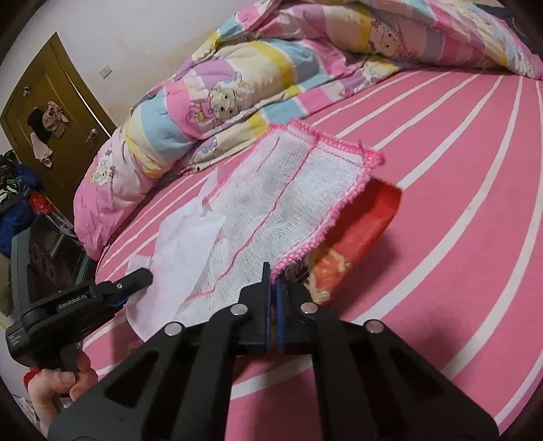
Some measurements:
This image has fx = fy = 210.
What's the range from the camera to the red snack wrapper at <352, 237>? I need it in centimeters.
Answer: 9.8
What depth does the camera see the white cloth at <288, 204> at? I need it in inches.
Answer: 5.0
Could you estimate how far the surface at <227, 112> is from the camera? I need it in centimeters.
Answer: 36.0
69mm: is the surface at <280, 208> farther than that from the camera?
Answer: yes
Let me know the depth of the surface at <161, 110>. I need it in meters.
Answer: 0.360
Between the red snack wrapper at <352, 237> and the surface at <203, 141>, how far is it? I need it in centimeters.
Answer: 37.7
